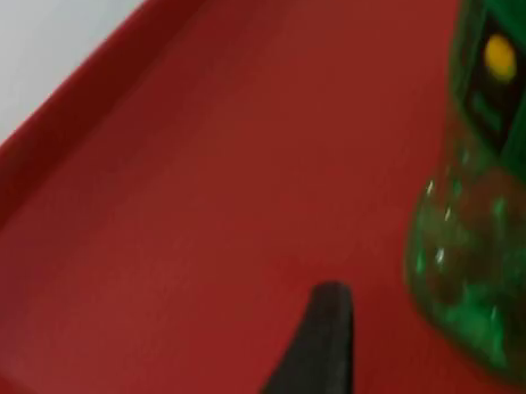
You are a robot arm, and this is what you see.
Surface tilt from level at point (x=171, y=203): 0 degrees
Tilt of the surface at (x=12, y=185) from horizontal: 36 degrees
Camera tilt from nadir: 32 degrees
